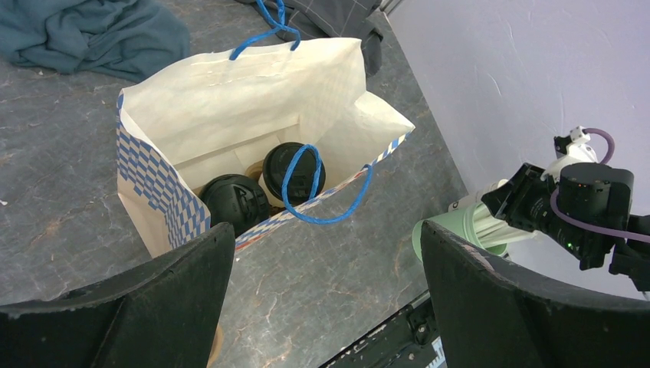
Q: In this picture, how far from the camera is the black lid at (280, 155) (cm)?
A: 45.1 cm
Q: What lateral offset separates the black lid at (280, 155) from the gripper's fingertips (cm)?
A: 6.4 cm left
